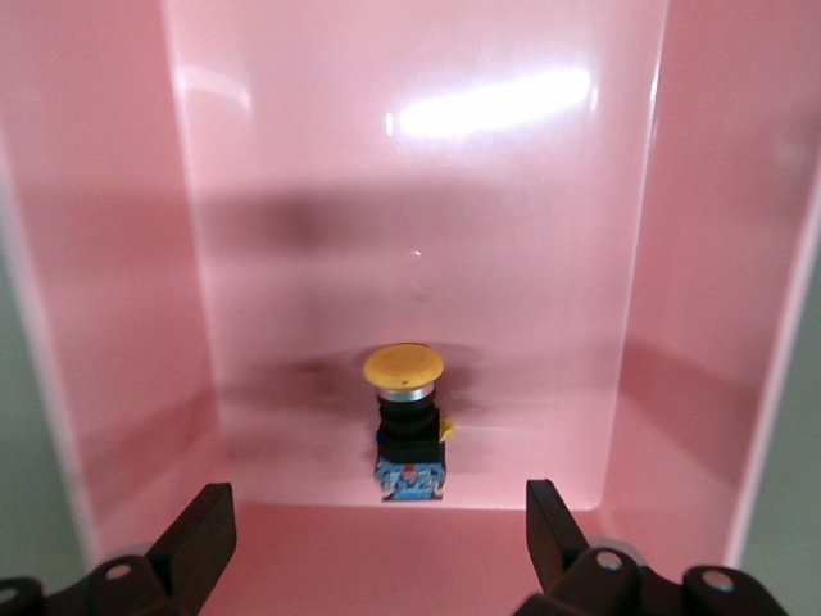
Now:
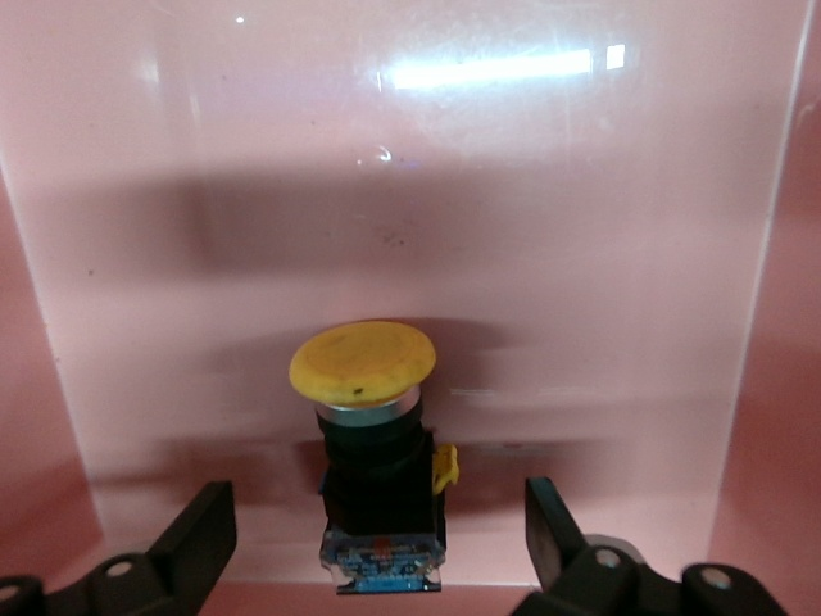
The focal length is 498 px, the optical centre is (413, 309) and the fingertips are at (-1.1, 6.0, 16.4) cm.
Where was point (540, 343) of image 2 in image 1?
[503, 358]
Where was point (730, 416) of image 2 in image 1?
[615, 393]
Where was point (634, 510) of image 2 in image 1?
[558, 458]
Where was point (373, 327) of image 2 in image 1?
[410, 348]
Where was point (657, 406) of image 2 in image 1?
[571, 392]
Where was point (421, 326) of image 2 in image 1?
[435, 347]
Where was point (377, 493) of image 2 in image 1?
[411, 439]
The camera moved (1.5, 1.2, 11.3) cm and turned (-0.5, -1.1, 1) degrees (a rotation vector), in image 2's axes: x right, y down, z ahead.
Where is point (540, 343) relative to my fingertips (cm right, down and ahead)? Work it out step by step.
Same point in image 1: (503, 358)
Lens distortion: small
Without the rotation = (503, 358) rotated by (0.5, 1.1, -1) degrees = (514, 352)
Shift in x = 514 - 540 = -26 px
Pixels from centre = 514 - 413 = 101 px
Depth = (focal length * move right - pixels from centre * move ahead) / shift = (498 * 1.5 - 101 * 11.3) / (-26) = (747 - 1141.3) / (-26) = -394.3 / (-26) = 15.2 cm
Right of the camera = (x - centre x) * depth / focal length = (540 - 413) * 15.2 / 498 = 3.9 cm
Down from the camera = (y - centre y) * depth / focal length = (343 - 309) * 15.2 / 498 = 1.0 cm
From the fingertips = (right, down, depth) - fingertips = (3.9, 1.0, 15.2) - (-1.1, 6.0, 16.4) = (5.0, -5.0, -1.2) cm
Is that point where the fingertips would close? no
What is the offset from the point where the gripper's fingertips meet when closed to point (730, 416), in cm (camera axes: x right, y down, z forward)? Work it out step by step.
Same point in image 1: (615, 393)
Lens distortion: small
Without the rotation = (615, 393) rotated by (0.5, 1.1, -1) degrees = (627, 386)
Shift in x = 627 - 730 = -103 px
Pixels from centre = 627 - 413 = 214 px
Depth = (focal length * move right - pixels from centre * move ahead) / shift = (498 * 1.5 - 214 * 11.3) / (-103) = (747 - 2418.2) / (-103) = -1671.2 / (-103) = 16.2 cm
Right of the camera = (x - centre x) * depth / focal length = (730 - 413) * 16.2 / 498 = 10.3 cm
Down from the camera = (y - centre y) * depth / focal length = (416 - 309) * 16.2 / 498 = 3.5 cm
From the fingertips = (right, down, depth) - fingertips = (10.3, 3.5, 16.2) - (-1.1, 6.0, 16.4) = (11.4, -2.5, -0.2) cm
Is that point where the fingertips would close? no
